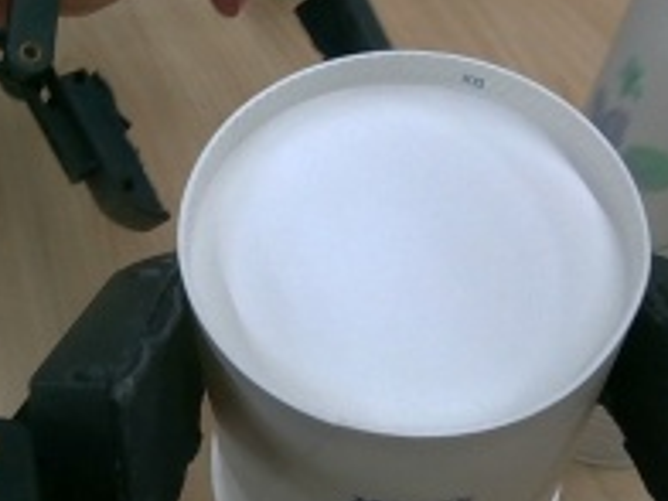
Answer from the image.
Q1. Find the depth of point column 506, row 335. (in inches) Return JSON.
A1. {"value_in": 3.2}

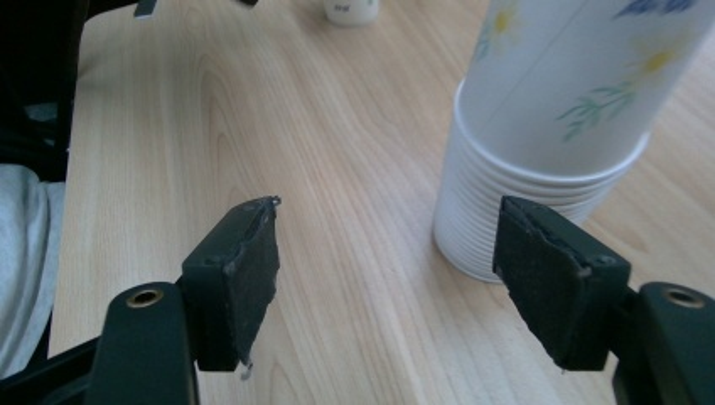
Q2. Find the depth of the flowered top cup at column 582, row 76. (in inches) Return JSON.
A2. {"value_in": 4.0}

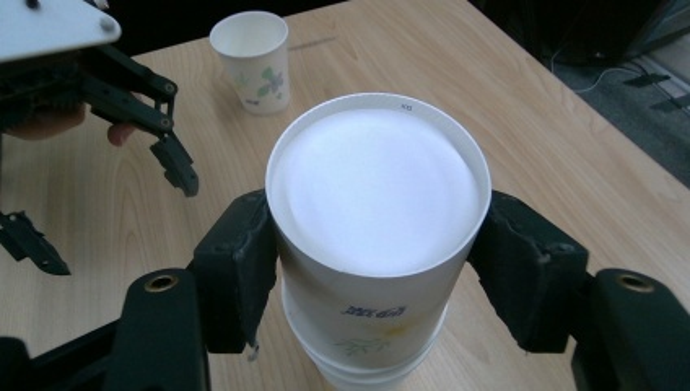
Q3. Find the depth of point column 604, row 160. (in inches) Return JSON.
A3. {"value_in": 13.2}

